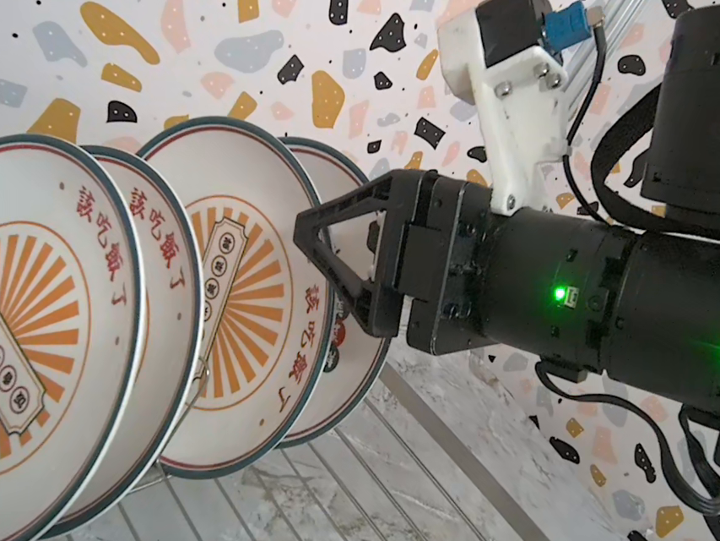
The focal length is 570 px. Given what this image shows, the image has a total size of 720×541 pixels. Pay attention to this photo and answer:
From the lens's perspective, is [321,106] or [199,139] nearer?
[199,139]

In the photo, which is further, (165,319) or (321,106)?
(321,106)

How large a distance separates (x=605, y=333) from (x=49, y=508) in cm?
22.5

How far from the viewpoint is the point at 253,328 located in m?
0.34

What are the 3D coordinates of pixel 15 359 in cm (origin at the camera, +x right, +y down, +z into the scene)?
(-15.6, 3.9, 26.9)

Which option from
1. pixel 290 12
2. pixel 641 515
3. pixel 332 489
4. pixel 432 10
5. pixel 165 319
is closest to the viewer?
pixel 165 319

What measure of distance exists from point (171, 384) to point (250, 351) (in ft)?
0.28

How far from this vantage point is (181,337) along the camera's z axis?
0.27 m

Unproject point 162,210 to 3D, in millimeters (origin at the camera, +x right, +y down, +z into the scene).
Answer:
(-94, -26, 281)

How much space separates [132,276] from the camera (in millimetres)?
242

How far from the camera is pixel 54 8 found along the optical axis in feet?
1.47

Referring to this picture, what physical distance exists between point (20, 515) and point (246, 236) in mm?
174

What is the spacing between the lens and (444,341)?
22.6cm

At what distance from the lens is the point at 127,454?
0.26 m

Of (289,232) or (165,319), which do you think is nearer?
(165,319)

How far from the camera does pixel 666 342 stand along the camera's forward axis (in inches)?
7.37

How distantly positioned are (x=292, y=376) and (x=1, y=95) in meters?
0.33

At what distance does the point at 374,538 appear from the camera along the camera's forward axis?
1.381 feet

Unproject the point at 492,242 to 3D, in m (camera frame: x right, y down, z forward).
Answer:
(0.056, -0.010, 0.233)

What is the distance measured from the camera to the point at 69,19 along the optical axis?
458 mm

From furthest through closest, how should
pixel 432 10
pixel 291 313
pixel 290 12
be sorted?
1. pixel 432 10
2. pixel 290 12
3. pixel 291 313

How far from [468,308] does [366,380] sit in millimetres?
131

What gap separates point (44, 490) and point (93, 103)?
0.35 m
